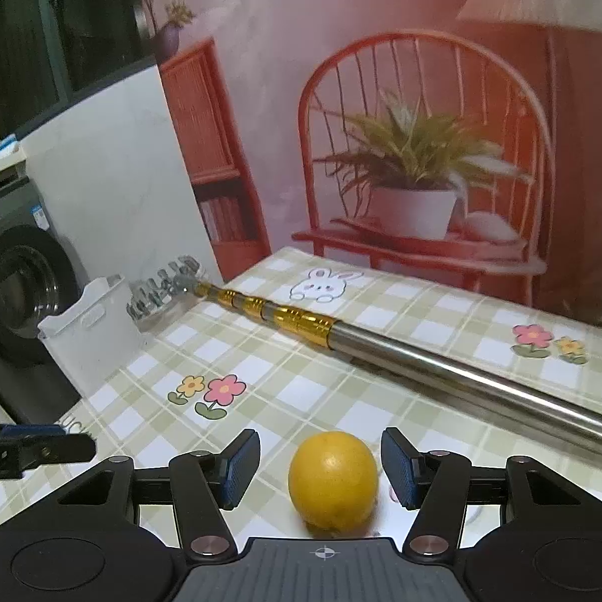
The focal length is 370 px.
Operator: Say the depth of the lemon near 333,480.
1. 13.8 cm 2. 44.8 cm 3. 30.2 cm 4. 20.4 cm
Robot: 4
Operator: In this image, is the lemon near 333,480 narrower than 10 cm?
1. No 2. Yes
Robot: 2
